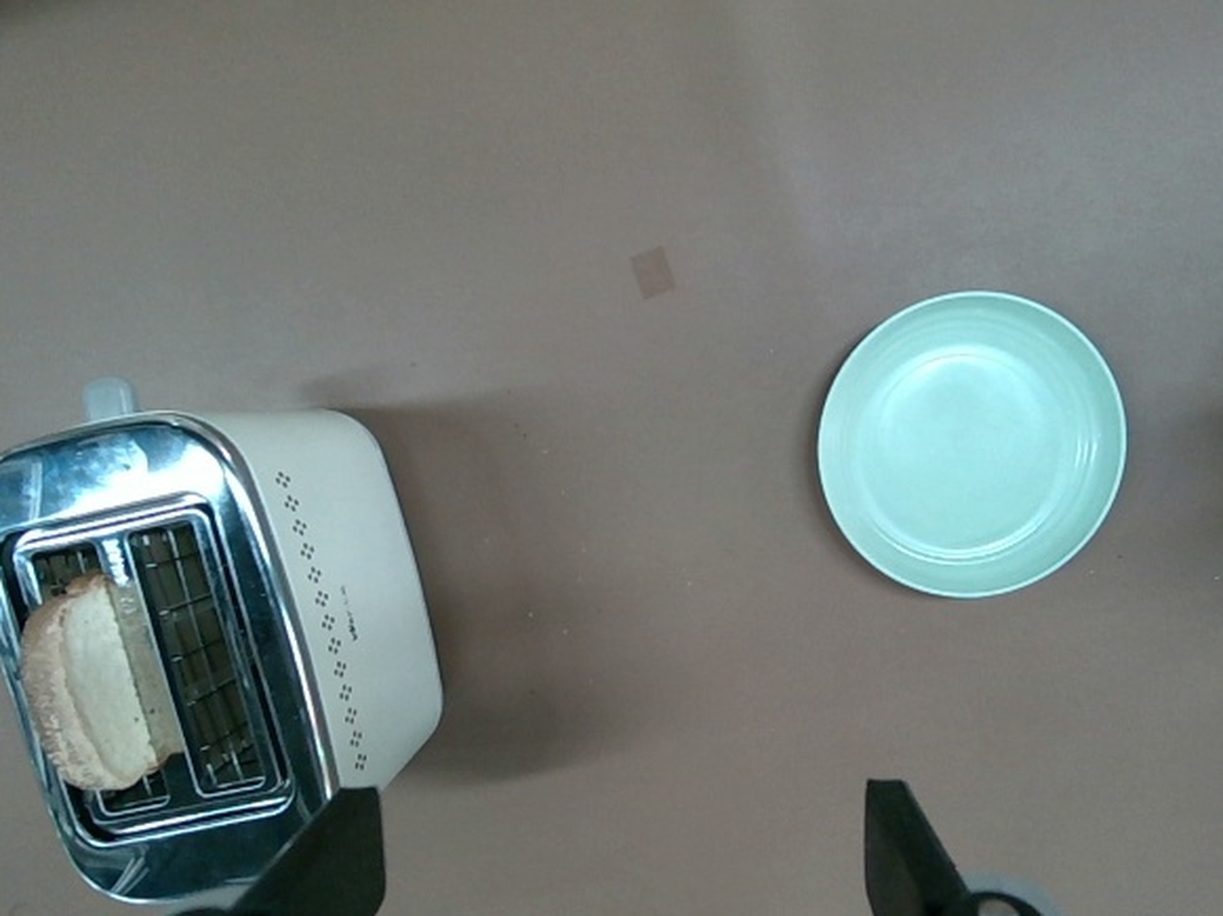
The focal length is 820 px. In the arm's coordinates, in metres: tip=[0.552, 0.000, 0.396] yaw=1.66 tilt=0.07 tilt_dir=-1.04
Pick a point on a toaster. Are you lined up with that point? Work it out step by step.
Toaster: pixel (255, 527)
Going straight down, the gripper lands at: (703, 512)
Offset right in the picture ≈ -0.214 m
Offset up in the picture ≈ 0.021 m
Picture right, in the arm's axes = (cos(yaw), sin(yaw)) = (cos(1.66), sin(1.66)) = (-0.089, 0.996)
Picture up, in the arm's axes = (-sin(yaw), cos(yaw)) = (-0.996, -0.089)
Move = offset right · picture right + offset up · picture up = -0.214 · (-0.089, 0.996) + 0.021 · (-0.996, -0.089) = (-0.002, -0.215) m
New position = tip + move = (0.552, 0.000) + (-0.002, -0.215) = (0.550, -0.215) m
Length of the move = √((-0.002)² + (-0.215)²) = 0.215 m
Lined up (within 0.02 m)? 0.215 ≥ 0.02, so no
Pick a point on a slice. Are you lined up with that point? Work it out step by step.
Slice: pixel (99, 704)
Going straight down, the gripper lands at: (703, 512)
Offset right in the picture ≈ -0.277 m
Offset up in the picture ≈ -0.057 m
Picture right, in the arm's axes = (cos(yaw), sin(yaw)) = (cos(1.66), sin(1.66)) = (-0.089, 0.996)
Picture up, in the arm's axes = (-sin(yaw), cos(yaw)) = (-0.996, -0.089)
Move = offset right · picture right + offset up · picture up = -0.277 · (-0.089, 0.996) + (-0.057) · (-0.996, -0.089) = (0.081, -0.271) m
New position = tip + move = (0.552, 0.000) + (0.081, -0.271) = (0.633, -0.271) m
Length of the move = √(0.081² + (-0.271)²) = 0.283 m
Lined up (within 0.02 m)? 0.283 ≥ 0.02, so no
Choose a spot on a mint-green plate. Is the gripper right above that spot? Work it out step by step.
Mint-green plate: pixel (975, 426)
Going straight down, the gripper lands at: (703, 512)
Offset right in the picture ≈ 0.184 m
Offset up in the picture ≈ 0.057 m
Picture right, in the arm's axes = (cos(yaw), sin(yaw)) = (cos(1.66), sin(1.66)) = (-0.089, 0.996)
Picture up, in the arm's axes = (-sin(yaw), cos(yaw)) = (-0.996, -0.089)
Move = offset right · picture right + offset up · picture up = 0.184 · (-0.089, 0.996) + 0.057 · (-0.996, -0.089) = (-0.073, 0.178) m
New position = tip + move = (0.552, 0.000) + (-0.073, 0.178) = (0.479, 0.178) m
Length of the move = √((-0.073)² + 0.178²) = 0.192 m
Lined up (within 0.02 m)? 0.192 ≥ 0.02, so no
